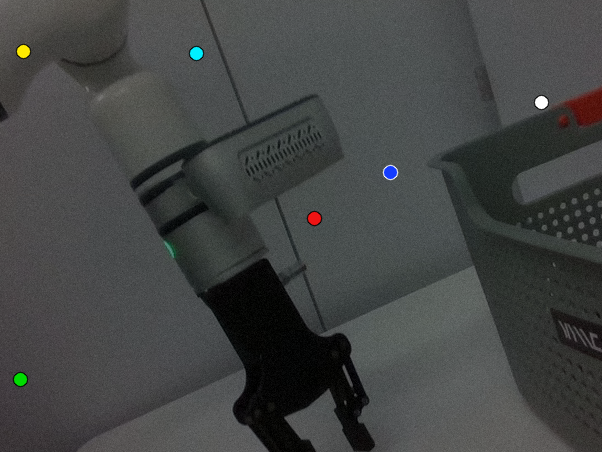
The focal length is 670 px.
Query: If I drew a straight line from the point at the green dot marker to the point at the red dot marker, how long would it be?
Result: 388 millimeters
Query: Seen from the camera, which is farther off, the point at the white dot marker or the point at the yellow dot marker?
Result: The point at the white dot marker
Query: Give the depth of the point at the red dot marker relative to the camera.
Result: 829 millimeters
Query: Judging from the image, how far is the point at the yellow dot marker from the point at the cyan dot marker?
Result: 370 millimeters
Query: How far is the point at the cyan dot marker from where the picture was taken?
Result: 765 millimeters
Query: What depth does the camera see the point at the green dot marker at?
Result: 775 millimeters
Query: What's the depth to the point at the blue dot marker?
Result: 832 millimeters
